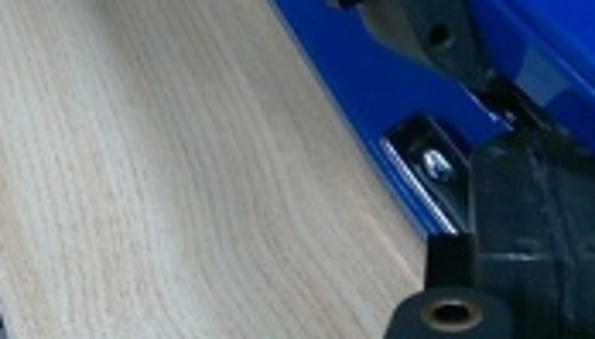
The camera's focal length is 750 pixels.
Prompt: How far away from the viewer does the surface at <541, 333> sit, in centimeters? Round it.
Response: 7 centimeters.

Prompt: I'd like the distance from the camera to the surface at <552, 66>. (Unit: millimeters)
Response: Its depth is about 77 millimeters.

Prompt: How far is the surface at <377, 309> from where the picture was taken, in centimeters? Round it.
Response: Estimated at 13 centimeters.

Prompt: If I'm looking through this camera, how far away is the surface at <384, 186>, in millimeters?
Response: Estimated at 139 millimeters.

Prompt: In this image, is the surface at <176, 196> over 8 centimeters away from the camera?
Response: yes

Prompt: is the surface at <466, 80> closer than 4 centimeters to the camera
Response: no

